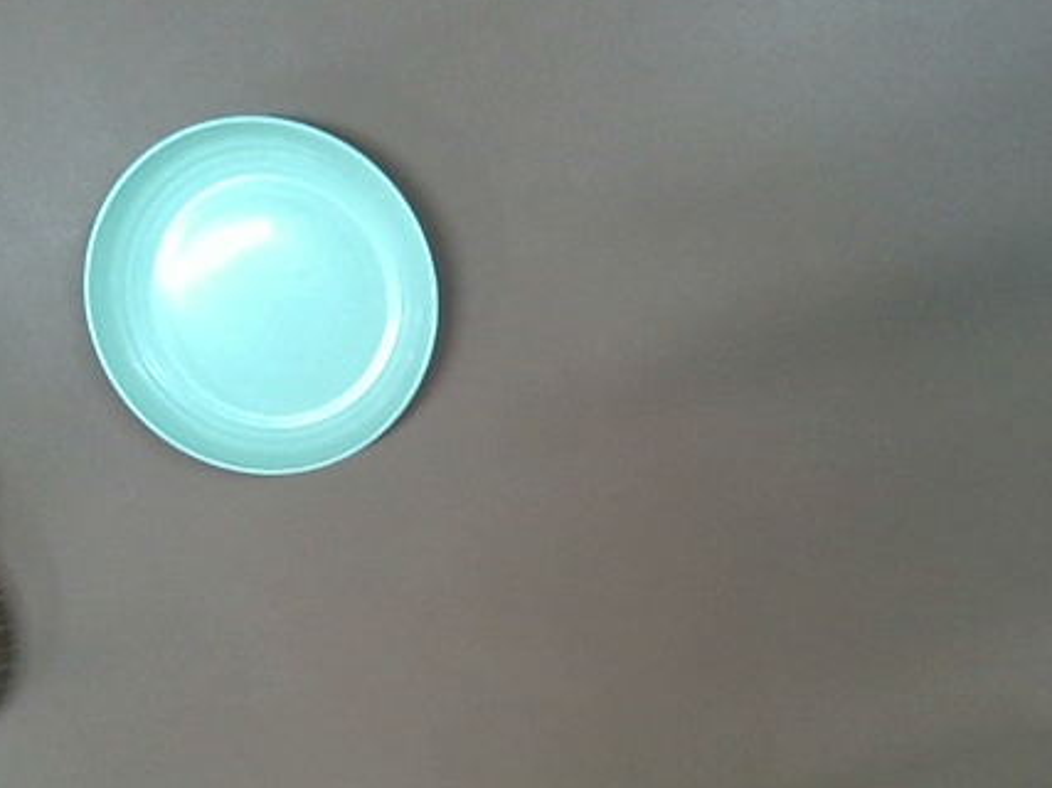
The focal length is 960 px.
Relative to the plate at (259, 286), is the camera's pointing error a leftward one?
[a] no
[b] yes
a
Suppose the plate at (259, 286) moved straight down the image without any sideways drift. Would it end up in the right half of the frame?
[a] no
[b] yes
a
